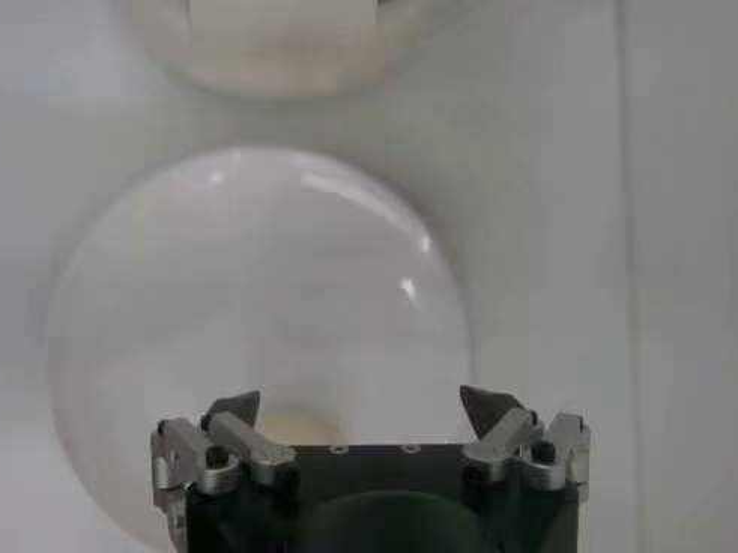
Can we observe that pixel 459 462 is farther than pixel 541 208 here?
No

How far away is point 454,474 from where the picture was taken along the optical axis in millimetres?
150

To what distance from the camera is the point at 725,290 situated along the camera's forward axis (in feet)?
1.539

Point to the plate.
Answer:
[260,269]

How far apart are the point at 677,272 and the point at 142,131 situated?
0.475 m

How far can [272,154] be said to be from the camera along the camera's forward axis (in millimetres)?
376

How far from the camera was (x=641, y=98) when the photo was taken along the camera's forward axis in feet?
1.501

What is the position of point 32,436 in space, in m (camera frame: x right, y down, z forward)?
(-0.251, 0.119, 0.349)

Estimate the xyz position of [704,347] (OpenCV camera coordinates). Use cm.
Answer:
(30.3, 6.5, 46.2)

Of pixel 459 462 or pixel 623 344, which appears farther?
pixel 623 344

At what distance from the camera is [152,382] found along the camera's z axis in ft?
1.186

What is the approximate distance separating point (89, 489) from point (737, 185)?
1.978ft

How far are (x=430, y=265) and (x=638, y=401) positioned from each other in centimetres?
22.8

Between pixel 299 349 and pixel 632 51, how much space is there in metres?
0.395

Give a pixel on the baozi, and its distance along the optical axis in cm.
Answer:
(290, 429), 38.4 cm

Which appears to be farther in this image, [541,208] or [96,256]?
[541,208]

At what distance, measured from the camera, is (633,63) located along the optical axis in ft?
1.501

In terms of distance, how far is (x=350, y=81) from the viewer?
41.2 cm

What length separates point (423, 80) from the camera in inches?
16.75
